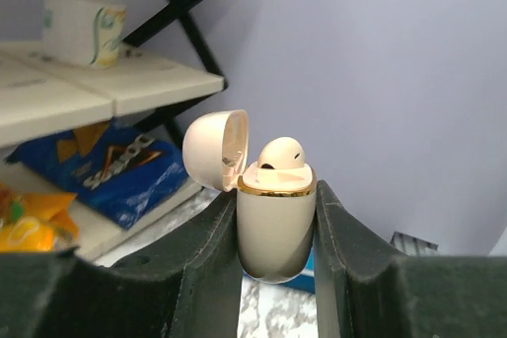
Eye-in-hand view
> 0.04 m of clearance, enough for the tiny cream earbud seen at (x=283, y=154)? Yes or no?
yes
> How far back from the lens is the cream charging case seen at (x=276, y=213)? Tell me briefly.
I'd say 0.113 m.
> How much distance separates the camera from the lid seen at (x=217, y=137)? Tell me briefly.
It's about 0.125 m away.
